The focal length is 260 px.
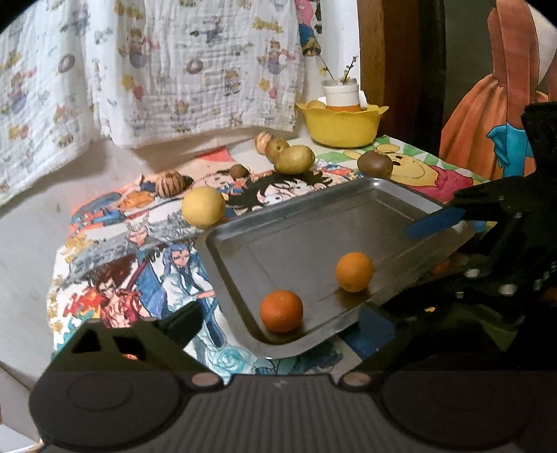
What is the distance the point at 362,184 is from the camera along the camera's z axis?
387 millimetres

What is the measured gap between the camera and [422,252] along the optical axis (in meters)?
0.26

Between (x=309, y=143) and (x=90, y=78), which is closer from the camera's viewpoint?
(x=90, y=78)

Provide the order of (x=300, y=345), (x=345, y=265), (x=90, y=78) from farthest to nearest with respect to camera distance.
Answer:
(x=90, y=78) > (x=345, y=265) > (x=300, y=345)

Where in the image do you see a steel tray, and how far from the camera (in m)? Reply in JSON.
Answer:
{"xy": [348, 206], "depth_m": 0.355}

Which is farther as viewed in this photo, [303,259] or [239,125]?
[239,125]

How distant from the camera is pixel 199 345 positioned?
19.8 centimetres

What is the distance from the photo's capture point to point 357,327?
0.19 m

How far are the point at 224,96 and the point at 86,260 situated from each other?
416 mm

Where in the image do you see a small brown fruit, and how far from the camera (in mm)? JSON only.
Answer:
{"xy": [238, 171], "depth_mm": 457}

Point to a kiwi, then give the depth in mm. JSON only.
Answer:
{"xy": [375, 163], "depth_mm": 407}

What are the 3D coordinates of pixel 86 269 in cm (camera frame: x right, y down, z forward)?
(-24.5, 3.5, 25.5)

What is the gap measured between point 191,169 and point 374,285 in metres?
0.44

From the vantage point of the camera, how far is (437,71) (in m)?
0.55

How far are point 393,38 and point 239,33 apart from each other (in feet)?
1.35

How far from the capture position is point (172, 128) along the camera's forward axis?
17.03 inches

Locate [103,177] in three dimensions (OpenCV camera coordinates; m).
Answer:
(-0.367, -0.131, 0.429)

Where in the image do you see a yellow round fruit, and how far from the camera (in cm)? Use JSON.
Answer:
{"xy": [204, 207], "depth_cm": 30.8}

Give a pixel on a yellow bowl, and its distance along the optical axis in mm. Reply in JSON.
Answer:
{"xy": [341, 125], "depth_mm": 510}

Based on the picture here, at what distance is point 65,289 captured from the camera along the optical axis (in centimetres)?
22.2

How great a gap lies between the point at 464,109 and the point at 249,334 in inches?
32.26

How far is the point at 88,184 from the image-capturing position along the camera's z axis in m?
0.41
